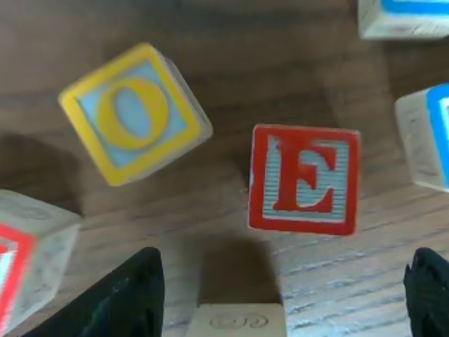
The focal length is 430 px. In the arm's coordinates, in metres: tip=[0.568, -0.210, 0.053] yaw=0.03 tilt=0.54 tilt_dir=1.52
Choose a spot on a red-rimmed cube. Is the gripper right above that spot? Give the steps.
Red-rimmed cube: at (234, 332)
Going straight down, the gripper lands at: (272, 234)
Gap right in the picture ~ -0.011 m
Gap up in the picture ~ -0.025 m
Picture right, in the arm's axes = (cos(yaw), sin(yaw)) = (cos(0.03), sin(0.03)) = (1.000, 0.030)
Picture up, in the arm's axes = (-sin(yaw), cos(yaw)) = (-0.030, 1.000)
Move = gap right * picture right + gap up * picture up = -0.011 * (1.000, 0.030) + (-0.025) * (-0.030, 1.000) = (-0.010, -0.025) m
Goal = tip + move = (0.568, -0.210) + (-0.010, -0.025) = (0.558, -0.235) m
Length of the move = sqrt((-0.010)**2 + (-0.025)**2) = 0.027 m
Lined up (within 0.02 m)? 0.027 >= 0.02, so no
